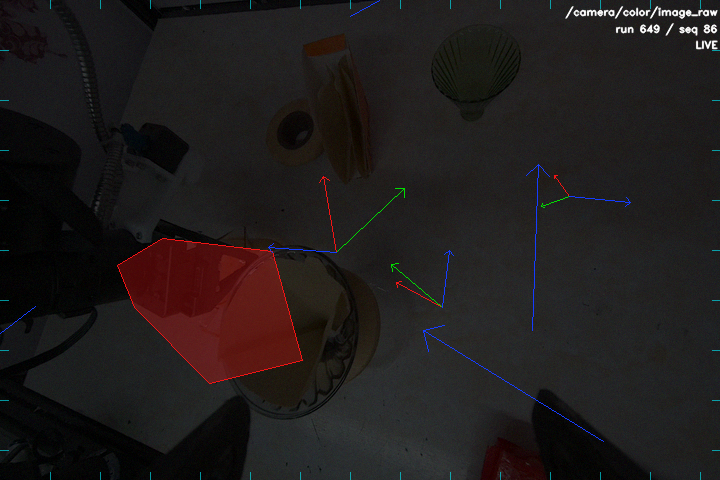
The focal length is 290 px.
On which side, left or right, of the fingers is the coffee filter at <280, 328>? Looks like left.
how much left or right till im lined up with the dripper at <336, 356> My estimate is 34 mm to the left.
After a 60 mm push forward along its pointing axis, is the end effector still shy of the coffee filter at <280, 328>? yes
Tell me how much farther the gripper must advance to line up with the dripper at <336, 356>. Still 82 mm.
